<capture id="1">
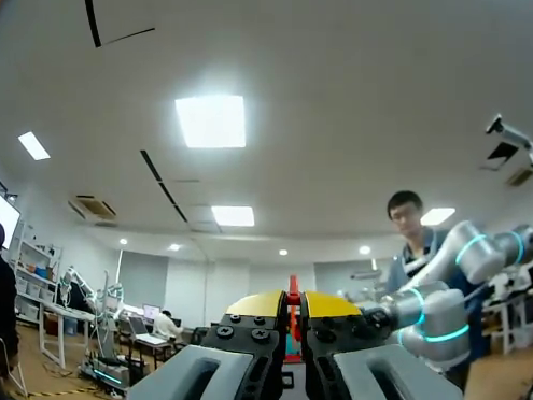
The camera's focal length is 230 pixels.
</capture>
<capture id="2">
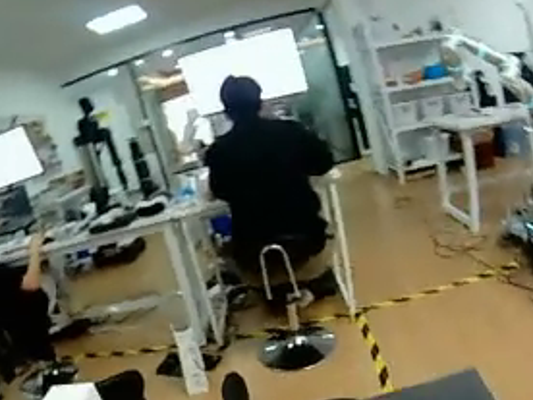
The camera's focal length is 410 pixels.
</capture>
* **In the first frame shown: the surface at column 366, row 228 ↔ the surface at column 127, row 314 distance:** 5.98 m.
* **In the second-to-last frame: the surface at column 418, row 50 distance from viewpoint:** 1.15 m.
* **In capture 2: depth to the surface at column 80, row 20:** 3.86 m.
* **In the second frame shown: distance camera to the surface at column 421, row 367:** 1.53 m.
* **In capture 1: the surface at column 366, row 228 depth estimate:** 3.97 m.
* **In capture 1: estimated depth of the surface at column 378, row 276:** 2.44 m.
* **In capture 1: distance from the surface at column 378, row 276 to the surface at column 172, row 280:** 4.79 m.
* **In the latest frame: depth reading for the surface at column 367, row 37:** 4.00 m.
